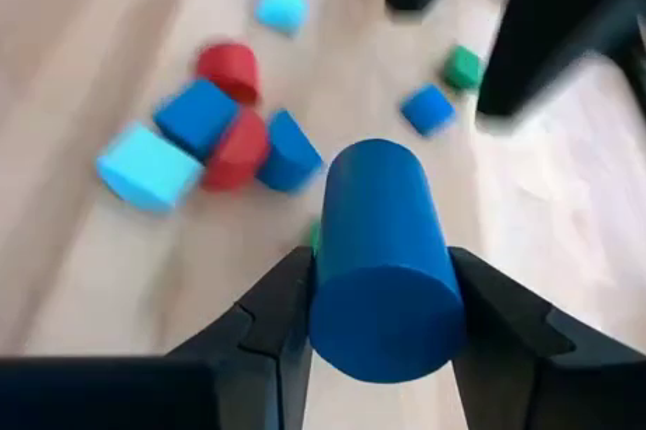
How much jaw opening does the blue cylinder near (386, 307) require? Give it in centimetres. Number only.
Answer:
2.6
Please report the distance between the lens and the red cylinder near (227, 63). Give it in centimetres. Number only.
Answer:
25.9
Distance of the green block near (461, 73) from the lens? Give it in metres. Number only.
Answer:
0.377
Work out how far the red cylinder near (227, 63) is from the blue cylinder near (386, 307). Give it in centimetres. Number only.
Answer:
21.0
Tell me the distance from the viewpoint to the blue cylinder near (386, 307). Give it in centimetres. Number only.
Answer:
8.3
